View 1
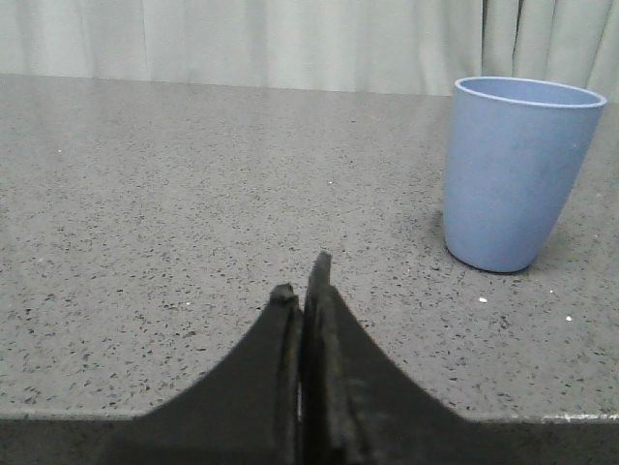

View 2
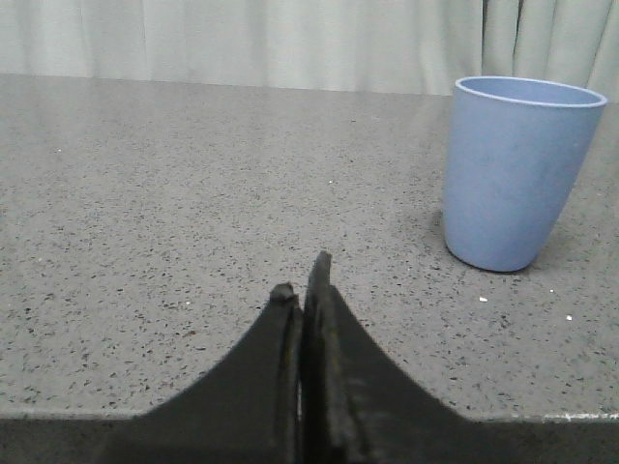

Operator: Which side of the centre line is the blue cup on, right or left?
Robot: Right.
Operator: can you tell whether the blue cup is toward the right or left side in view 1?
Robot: Right.
